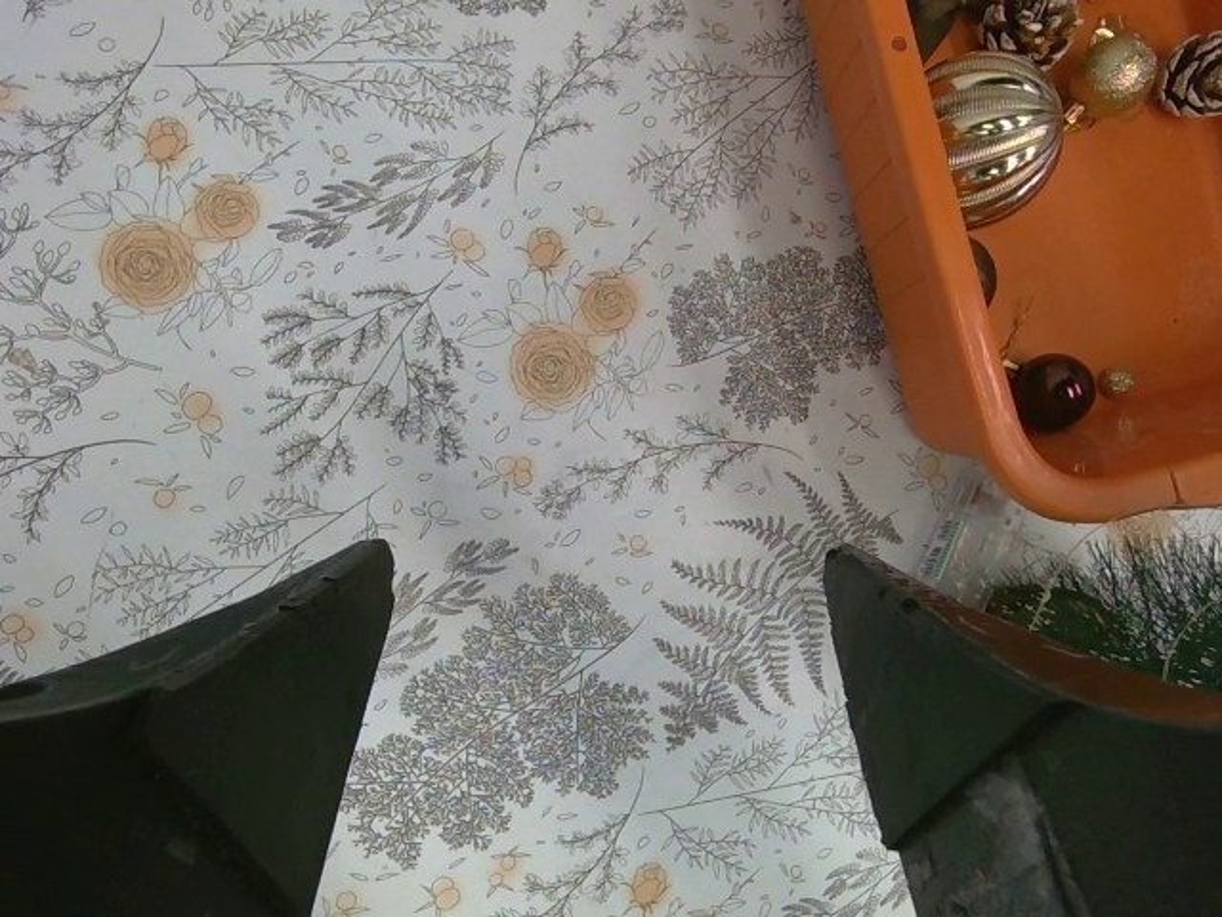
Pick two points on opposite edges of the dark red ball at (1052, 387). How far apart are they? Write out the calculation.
Real size ~ 3.6 cm
Endpoints: (1042, 355), (1066, 426)
Apparent size = sqrt((1066 - 1042)**2 + (426 - 355)**2) = 75 px
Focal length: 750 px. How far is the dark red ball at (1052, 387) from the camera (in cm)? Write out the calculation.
Distance = focal length * real size / apparent size = 750 * 3.6 / 75 = 36.0 cm
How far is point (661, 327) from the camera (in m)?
0.361
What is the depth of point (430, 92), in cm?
34.8
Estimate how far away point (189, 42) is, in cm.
33.1
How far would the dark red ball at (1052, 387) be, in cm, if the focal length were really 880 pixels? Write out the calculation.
Distance = focal length * real size / apparent size = 880 * 3.6 / 75 = 42.2 cm
